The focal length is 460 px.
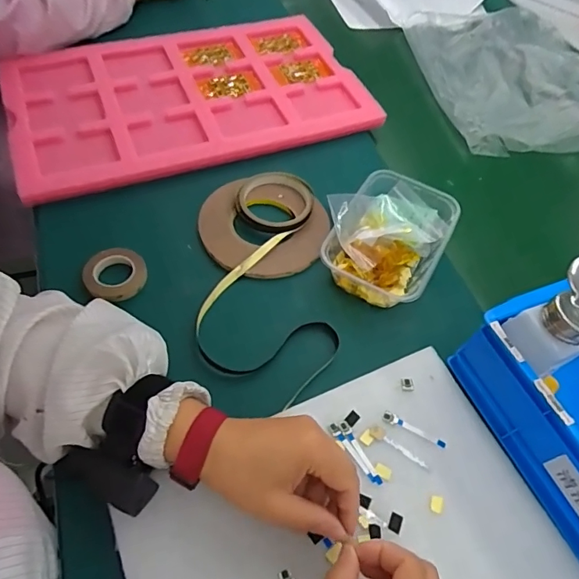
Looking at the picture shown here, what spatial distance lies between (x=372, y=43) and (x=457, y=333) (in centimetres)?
64.8

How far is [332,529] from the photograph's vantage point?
0.337 meters

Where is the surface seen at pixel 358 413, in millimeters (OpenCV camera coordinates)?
(64, 115, 430)

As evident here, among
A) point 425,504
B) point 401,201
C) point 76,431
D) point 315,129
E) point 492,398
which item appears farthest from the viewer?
point 315,129

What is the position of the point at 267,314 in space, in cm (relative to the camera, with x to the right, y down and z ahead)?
(-2.3, 2.6, 49.0)

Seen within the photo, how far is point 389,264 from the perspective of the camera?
494mm

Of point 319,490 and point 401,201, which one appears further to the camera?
point 401,201

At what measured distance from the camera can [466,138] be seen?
27.13 inches

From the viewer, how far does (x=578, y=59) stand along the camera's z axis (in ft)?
2.420

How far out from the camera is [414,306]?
0.503 meters

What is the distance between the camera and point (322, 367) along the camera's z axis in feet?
1.506

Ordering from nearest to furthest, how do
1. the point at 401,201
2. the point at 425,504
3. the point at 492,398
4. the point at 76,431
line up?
the point at 76,431 → the point at 425,504 → the point at 492,398 → the point at 401,201

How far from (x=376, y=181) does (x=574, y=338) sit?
0.283 meters

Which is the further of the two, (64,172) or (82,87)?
(82,87)

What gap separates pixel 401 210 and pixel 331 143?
180mm

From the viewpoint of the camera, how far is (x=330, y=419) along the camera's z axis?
424mm

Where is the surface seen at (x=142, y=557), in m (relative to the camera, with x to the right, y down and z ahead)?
(-0.113, 0.206, 0.355)

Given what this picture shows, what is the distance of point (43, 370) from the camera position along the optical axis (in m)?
0.361

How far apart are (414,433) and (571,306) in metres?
0.171

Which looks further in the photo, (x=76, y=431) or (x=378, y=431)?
(x=378, y=431)

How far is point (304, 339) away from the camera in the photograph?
476 millimetres

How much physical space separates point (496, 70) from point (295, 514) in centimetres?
77.7

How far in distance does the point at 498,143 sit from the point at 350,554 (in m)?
0.607
